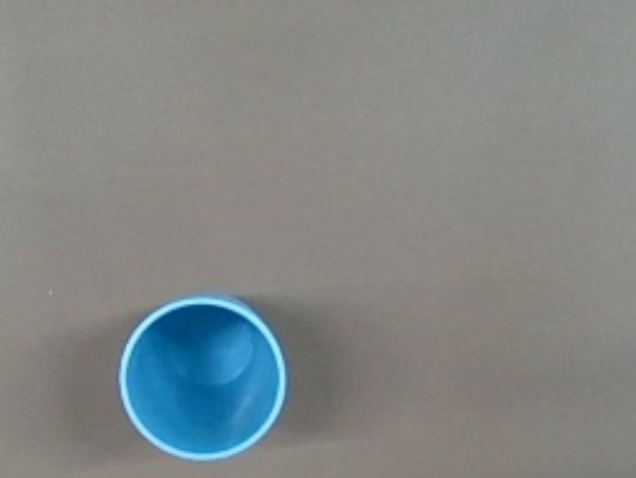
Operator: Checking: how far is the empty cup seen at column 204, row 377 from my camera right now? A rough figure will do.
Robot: 0.55 m
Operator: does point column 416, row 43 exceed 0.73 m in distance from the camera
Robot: No
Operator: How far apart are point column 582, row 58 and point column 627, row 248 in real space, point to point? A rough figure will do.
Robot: 0.11 m
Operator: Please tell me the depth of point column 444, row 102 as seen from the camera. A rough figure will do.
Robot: 0.55 m
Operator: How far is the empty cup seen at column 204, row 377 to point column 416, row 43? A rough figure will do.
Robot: 0.22 m
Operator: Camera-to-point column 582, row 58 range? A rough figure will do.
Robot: 0.56 m
